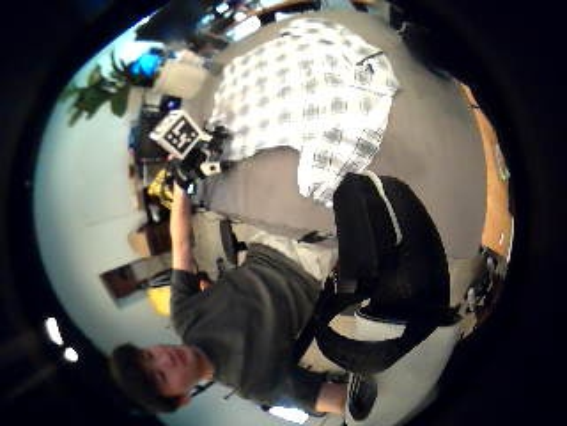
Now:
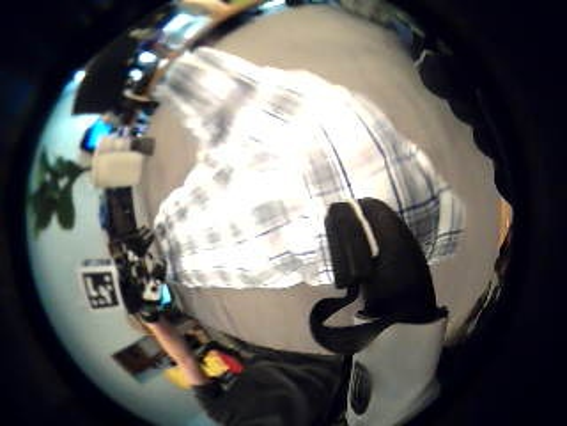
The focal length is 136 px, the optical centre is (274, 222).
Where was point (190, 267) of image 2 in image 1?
[232, 146]
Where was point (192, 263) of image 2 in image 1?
[236, 143]
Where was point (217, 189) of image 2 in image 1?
[276, 95]
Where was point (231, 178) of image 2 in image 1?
[287, 90]
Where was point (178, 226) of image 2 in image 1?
[235, 118]
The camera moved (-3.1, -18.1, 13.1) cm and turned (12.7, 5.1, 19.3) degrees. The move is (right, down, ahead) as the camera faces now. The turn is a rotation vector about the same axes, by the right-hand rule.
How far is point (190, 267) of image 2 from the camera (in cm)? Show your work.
Same point in image 1: (232, 146)
Lens distortion: too large to triangulate
Depth ≈ 26.0 cm
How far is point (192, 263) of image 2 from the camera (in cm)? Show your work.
Same point in image 1: (236, 143)
Lens distortion: too large to triangulate
Depth ≈ 25.3 cm
